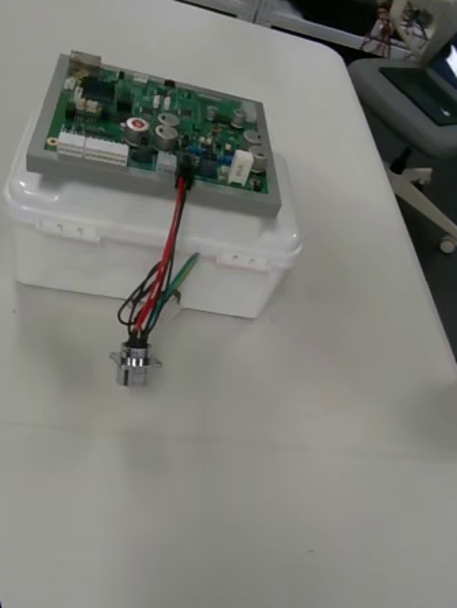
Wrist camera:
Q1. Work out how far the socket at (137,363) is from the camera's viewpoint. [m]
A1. ~0.393 metres

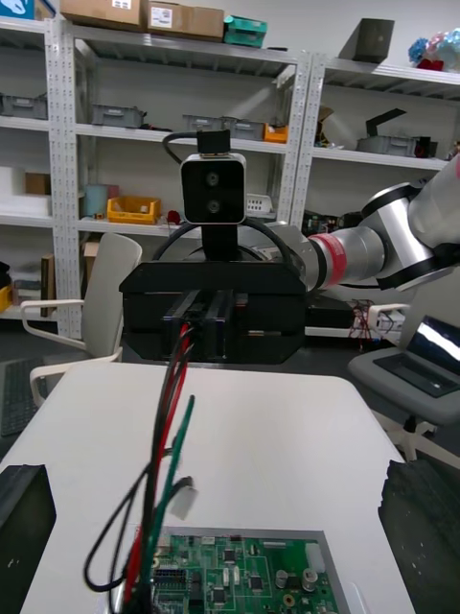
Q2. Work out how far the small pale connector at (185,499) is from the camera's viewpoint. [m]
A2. ~0.600 metres

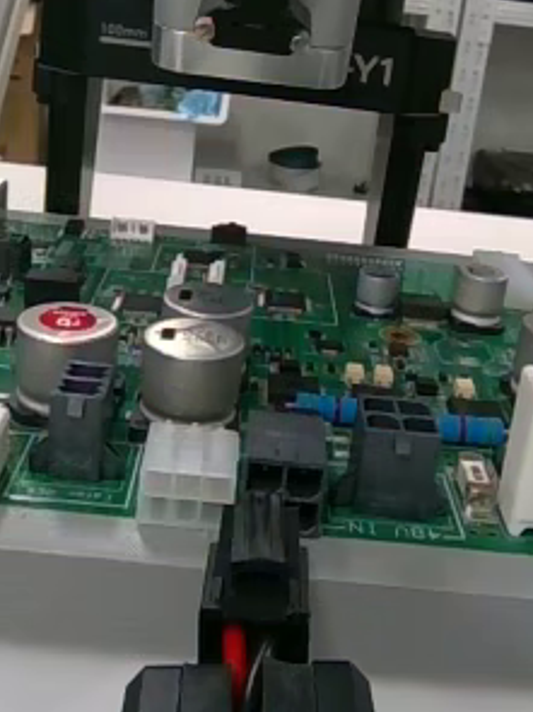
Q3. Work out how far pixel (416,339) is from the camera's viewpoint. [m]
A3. ~0.223 metres

